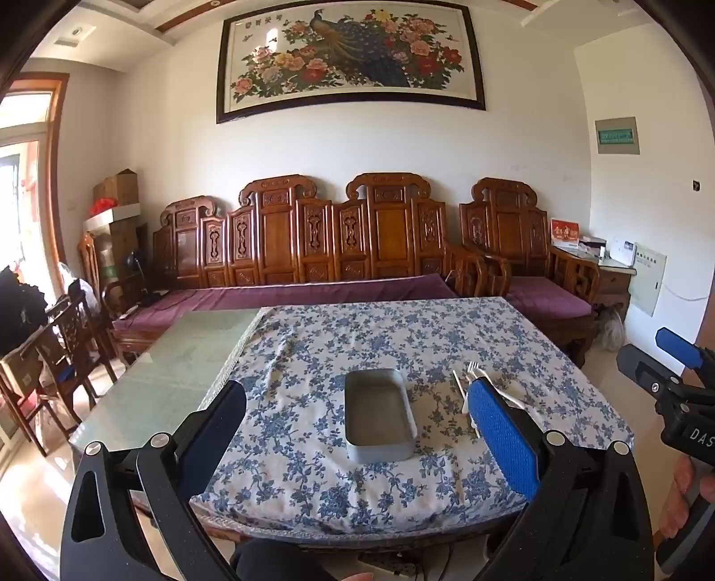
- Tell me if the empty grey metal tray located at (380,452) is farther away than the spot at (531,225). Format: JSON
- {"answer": false}
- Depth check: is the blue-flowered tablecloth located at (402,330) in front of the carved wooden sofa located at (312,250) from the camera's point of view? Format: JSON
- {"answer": true}
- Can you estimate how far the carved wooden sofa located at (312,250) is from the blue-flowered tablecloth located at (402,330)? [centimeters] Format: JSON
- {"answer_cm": 100.5}
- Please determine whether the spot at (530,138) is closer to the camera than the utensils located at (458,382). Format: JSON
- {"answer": false}
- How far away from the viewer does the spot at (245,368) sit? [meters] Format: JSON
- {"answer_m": 0.692}
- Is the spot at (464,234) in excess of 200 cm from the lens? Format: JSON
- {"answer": false}
